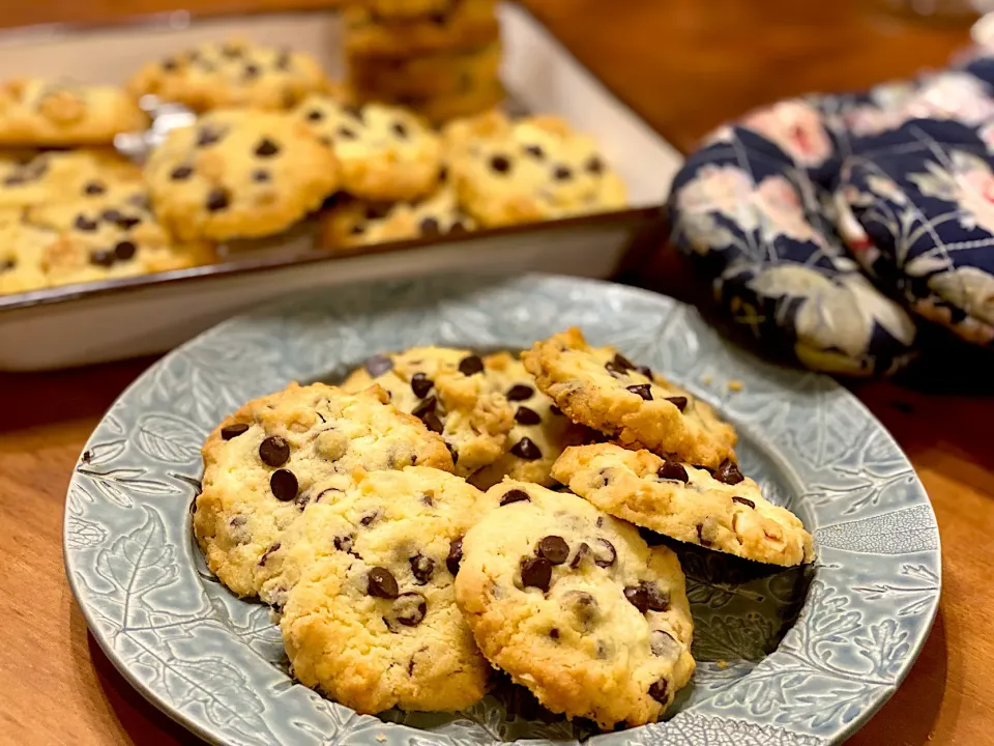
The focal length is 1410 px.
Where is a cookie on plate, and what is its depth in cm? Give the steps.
Position in the image: (686, 501)
Opposite edges: (558, 460), (811, 545)
Size in the image = sqrt((811 - 558)^2 + (545 - 460)^2) = 267 px
Physical size ≈ 7.2 cm
Depth = focal length * physical size / size in the image = 1410 * 7.2 / 267 = 38.0 cm
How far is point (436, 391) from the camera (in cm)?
43.8
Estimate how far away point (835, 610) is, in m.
0.389
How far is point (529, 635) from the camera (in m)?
0.359
